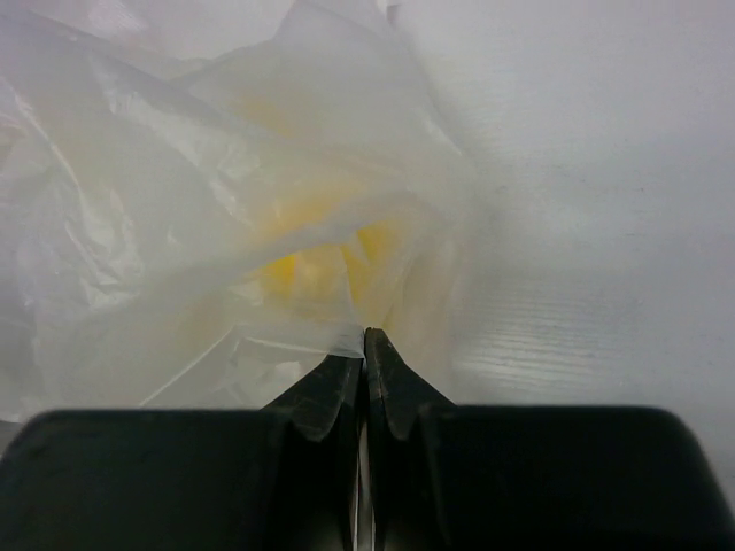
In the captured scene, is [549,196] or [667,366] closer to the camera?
[667,366]

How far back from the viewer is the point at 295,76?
32.7 cm

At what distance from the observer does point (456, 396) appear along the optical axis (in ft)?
0.747

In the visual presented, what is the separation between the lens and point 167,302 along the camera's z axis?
1.045 feet

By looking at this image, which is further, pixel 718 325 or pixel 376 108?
pixel 376 108

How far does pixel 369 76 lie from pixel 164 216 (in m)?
0.176

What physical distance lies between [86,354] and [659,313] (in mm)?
361

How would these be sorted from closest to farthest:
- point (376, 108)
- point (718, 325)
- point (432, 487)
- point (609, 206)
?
point (432, 487) → point (718, 325) → point (609, 206) → point (376, 108)

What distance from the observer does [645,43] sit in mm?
230

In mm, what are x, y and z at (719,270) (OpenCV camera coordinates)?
(156, -1, 196)

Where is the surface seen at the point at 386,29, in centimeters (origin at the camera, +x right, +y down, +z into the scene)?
(1.5, -16.1, 29.7)

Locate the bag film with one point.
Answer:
[288, 230]

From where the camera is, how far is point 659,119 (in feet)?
0.720

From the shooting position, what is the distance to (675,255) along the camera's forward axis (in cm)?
20.4

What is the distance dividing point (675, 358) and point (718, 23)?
0.165 m

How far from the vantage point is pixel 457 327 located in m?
0.236

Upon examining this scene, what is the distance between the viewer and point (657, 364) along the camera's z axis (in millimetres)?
197

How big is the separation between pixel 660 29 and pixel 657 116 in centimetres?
4.9
